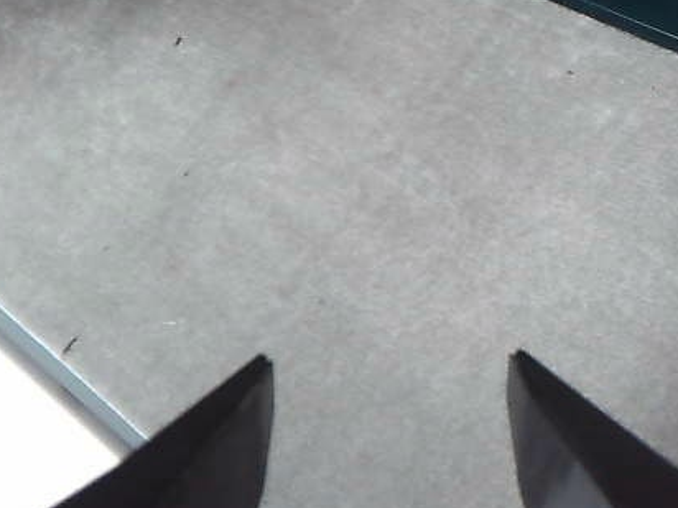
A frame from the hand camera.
[INFO] the point at (252,239) vs the point at (665,495) closest: the point at (665,495)
[INFO] the point at (550,73) depth estimate: 31 centimetres
[INFO] the point at (369,423) or the point at (348,69) in front: the point at (369,423)
[INFO] closest to lens, the point at (364,323) or the point at (203,83): the point at (364,323)
[INFO] the point at (364,323) to the point at (348,69) straight line: 12 centimetres
